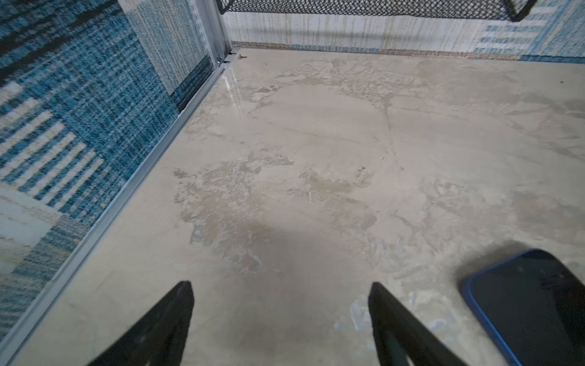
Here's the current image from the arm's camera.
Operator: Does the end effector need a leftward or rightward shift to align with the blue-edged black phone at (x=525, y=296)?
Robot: Right
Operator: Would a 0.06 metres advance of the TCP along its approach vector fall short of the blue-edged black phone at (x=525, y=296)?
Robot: No
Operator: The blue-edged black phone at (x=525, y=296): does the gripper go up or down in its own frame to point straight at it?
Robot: Down
